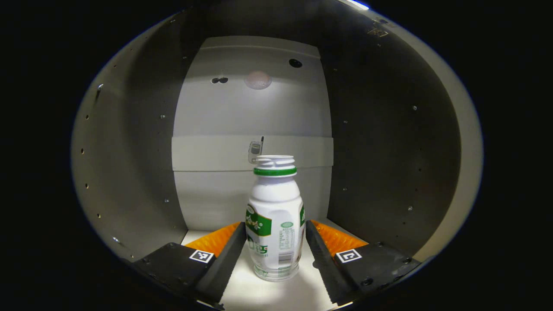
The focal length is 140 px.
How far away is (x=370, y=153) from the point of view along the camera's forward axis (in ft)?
0.67

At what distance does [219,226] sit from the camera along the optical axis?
0.832 feet

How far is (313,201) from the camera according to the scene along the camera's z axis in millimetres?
309

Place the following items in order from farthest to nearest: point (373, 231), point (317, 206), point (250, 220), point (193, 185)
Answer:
point (317, 206)
point (193, 185)
point (373, 231)
point (250, 220)

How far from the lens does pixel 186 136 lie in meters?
0.23

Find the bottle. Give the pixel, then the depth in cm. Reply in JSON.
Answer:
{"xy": [274, 220], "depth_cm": 10.5}

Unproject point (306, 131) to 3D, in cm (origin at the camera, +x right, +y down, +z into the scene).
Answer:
(6.7, -6.4, 29.3)

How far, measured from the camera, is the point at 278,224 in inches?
4.14

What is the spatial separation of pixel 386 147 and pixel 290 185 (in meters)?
0.18

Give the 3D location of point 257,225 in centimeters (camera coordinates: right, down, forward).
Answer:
(-1.5, 6.7, 10.6)

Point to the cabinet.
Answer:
(129,142)

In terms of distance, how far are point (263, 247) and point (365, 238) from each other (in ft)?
0.72

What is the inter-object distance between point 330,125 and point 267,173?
0.27 m

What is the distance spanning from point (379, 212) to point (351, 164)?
0.13 metres

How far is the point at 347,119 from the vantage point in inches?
10.17

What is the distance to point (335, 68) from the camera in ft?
0.85

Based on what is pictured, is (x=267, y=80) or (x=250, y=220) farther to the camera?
(x=267, y=80)

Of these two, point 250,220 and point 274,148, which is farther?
point 274,148

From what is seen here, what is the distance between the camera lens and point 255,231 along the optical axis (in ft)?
0.36
